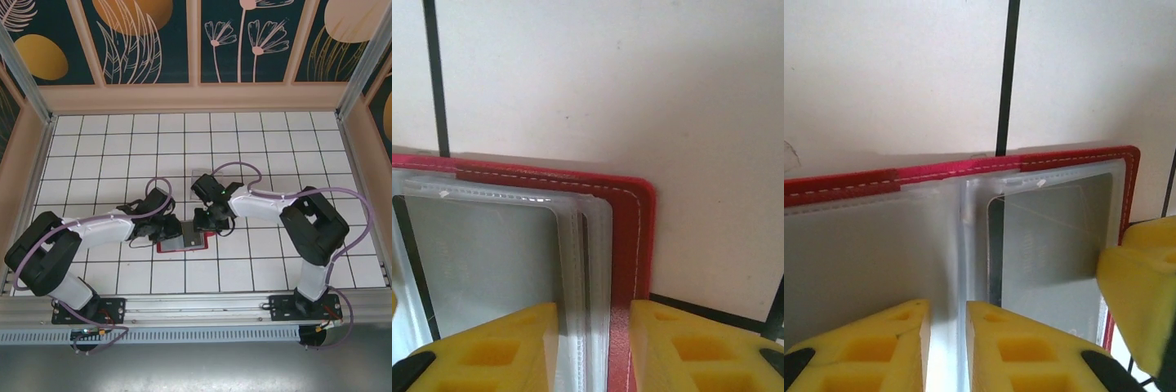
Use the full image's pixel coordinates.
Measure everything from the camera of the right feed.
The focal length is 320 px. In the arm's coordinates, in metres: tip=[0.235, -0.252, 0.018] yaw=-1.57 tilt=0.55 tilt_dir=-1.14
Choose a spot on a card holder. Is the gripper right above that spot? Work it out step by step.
Card holder: at (806, 245)
Where the gripper would land: (941, 308)
Gap right in the picture ≈ -0.035 m
Gap up in the picture ≈ 0.027 m
Picture right, in the arm's axes = (cos(yaw), sin(yaw)) = (cos(-1.57), sin(-1.57)) = (0.001, -1.000)
Picture up, in the arm's axes = (-sin(yaw), cos(yaw)) = (1.000, 0.001)
Move = gap right × picture right + gap up × picture up = -0.035 × (0.001, -1.000) + 0.027 × (1.000, 0.001) = (0.027, 0.035) m
Goal = tip + move = (0.235, -0.252) + (0.027, 0.035) = (0.262, -0.217) m
Length of the move = √(0.027² + 0.035²) = 0.044 m
Lined up (within 0.02 m)? 0.044 ≥ 0.02, so no
